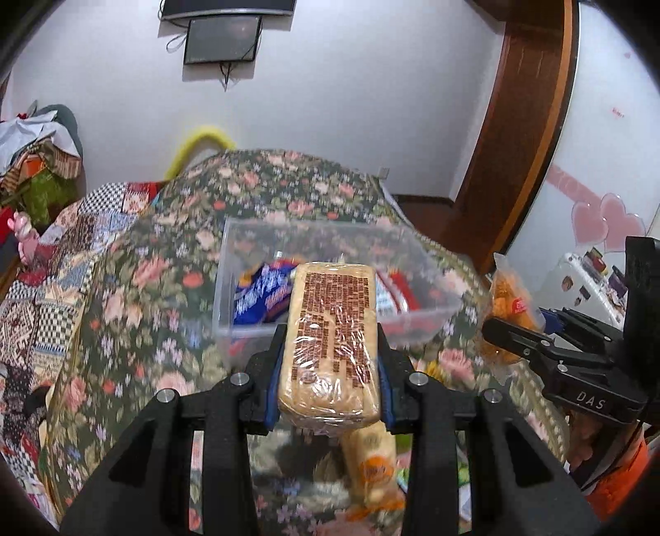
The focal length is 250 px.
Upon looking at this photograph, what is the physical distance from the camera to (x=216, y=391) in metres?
0.067

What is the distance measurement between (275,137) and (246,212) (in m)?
1.121

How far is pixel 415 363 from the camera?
0.281 metres

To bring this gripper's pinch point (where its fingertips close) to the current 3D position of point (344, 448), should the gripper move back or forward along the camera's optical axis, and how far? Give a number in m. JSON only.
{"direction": "forward", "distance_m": 0.041}

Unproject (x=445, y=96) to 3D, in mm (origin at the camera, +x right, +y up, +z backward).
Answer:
(899, 1334, -1510)

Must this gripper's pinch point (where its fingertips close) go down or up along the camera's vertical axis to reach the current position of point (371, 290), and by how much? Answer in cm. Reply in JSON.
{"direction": "up", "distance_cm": 2.4}

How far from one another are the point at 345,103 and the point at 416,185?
0.997 meters

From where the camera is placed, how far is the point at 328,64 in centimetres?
116.5

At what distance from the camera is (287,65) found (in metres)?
1.103

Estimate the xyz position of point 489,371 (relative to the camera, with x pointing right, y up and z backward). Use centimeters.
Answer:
(21.7, -14.5, -27.7)

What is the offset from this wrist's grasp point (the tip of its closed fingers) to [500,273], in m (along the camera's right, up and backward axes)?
(0.119, 0.030, -0.018)

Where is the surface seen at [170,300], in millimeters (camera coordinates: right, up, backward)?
(-192, -41, -259)

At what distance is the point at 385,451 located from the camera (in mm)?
157

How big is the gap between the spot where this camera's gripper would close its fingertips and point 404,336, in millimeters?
168

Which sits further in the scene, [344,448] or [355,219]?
[355,219]

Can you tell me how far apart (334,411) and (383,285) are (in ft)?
0.846

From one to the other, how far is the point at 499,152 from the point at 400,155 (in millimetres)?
873

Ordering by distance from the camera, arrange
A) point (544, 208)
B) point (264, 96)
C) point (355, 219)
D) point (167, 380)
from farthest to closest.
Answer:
point (264, 96) > point (544, 208) > point (355, 219) > point (167, 380)

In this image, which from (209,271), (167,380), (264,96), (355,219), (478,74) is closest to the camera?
(167,380)

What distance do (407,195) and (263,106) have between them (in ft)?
4.619

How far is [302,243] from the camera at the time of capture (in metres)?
0.330

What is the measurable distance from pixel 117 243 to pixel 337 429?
18.84 inches

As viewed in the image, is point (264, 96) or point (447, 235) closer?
point (264, 96)

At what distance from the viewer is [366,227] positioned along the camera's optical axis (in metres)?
0.344

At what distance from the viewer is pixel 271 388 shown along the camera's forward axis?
76mm

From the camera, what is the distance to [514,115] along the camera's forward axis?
4.411 feet

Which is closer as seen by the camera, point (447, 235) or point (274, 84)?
point (274, 84)
